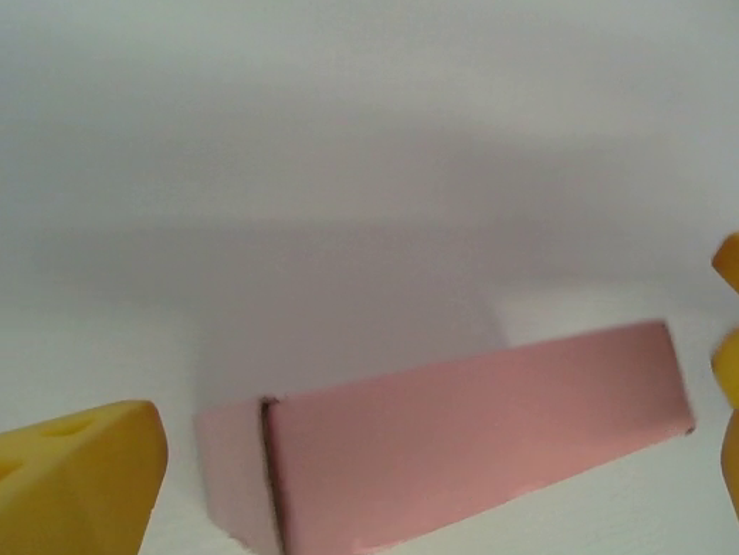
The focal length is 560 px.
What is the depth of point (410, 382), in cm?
15.3
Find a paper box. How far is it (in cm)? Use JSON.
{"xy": [322, 479], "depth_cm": 13.4}
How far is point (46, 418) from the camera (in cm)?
18.9
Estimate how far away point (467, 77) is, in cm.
33.9
